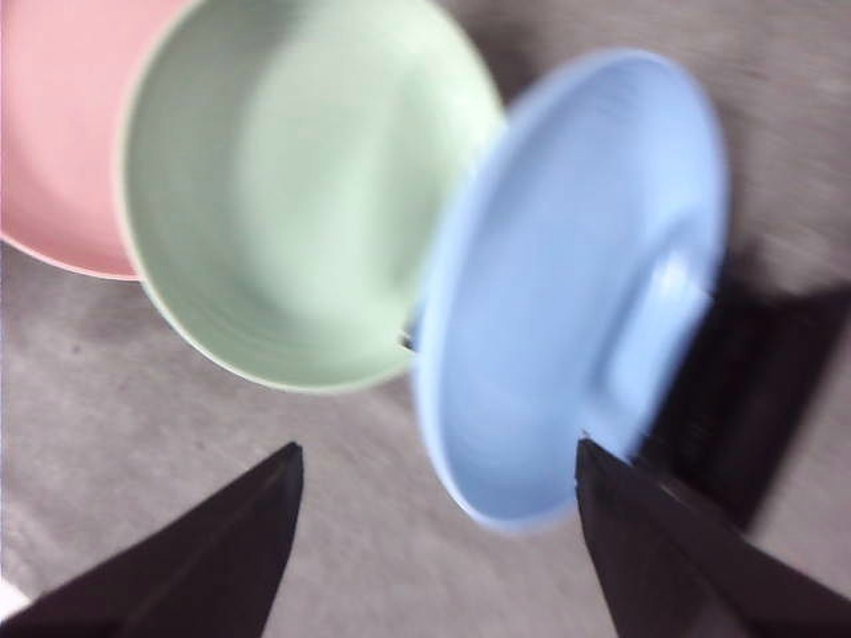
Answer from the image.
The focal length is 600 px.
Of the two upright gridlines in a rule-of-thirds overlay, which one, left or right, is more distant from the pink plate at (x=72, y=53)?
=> right
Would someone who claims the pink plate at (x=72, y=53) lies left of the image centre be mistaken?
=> no
